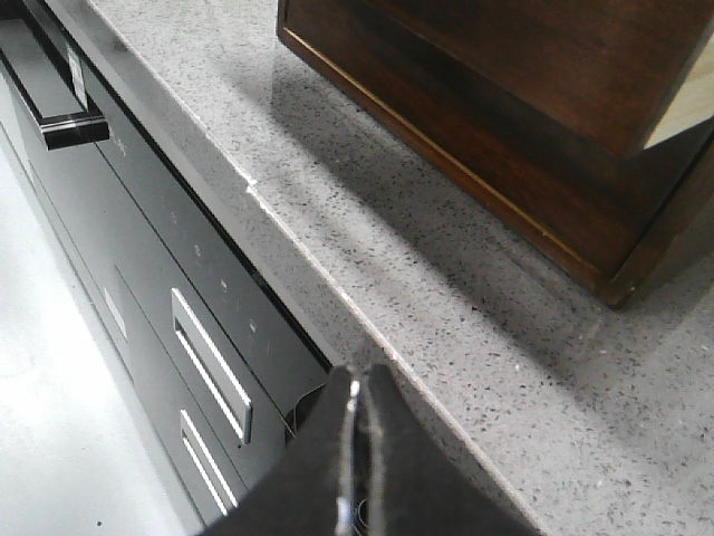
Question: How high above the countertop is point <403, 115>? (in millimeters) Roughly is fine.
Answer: It's 17 millimetres up.

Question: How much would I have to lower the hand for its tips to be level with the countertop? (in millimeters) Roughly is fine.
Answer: The drop is 95 millimetres.

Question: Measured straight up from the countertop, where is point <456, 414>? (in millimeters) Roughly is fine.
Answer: Its height is 0 millimetres.

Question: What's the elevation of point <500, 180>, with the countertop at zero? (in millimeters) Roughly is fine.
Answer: Its height is 24 millimetres.

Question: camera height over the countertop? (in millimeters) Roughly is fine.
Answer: The camera is at 198 millimetres.

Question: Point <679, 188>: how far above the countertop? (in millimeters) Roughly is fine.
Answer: It's 77 millimetres up.

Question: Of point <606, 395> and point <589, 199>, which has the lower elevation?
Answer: It's point <606, 395>.

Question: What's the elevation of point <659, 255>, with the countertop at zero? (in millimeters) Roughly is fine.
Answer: It's 44 millimetres up.

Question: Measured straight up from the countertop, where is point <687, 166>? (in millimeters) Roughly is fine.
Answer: Its height is 87 millimetres.

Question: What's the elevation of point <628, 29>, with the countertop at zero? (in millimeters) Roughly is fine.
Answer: It's 146 millimetres up.

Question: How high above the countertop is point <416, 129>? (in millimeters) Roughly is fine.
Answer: Its height is 15 millimetres.

